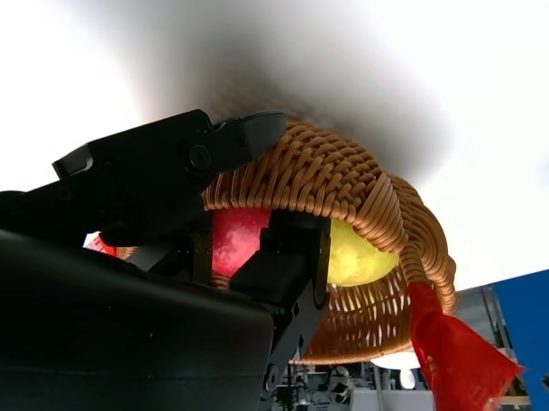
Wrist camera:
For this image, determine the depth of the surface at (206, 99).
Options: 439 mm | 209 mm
209 mm

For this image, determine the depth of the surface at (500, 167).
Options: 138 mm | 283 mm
283 mm

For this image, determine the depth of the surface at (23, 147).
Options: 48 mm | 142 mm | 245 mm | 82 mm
245 mm

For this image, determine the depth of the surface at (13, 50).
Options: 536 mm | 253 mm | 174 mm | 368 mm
174 mm

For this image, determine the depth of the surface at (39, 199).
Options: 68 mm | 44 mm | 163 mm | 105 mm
68 mm

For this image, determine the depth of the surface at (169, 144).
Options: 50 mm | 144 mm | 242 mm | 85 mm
85 mm

